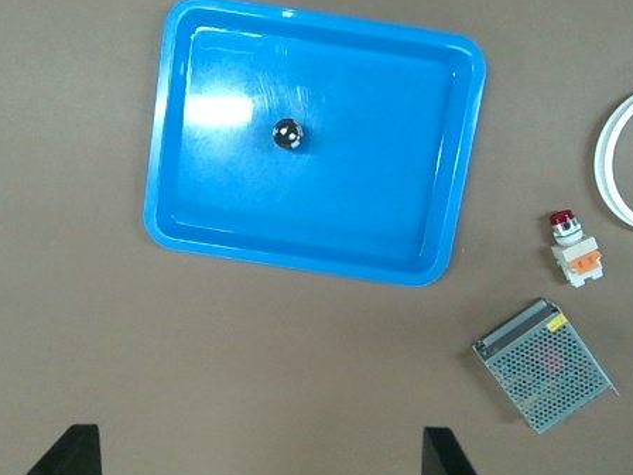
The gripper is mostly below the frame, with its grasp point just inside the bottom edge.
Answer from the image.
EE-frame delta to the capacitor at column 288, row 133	0.003 metres right; 0.146 metres up; 0.403 metres forward
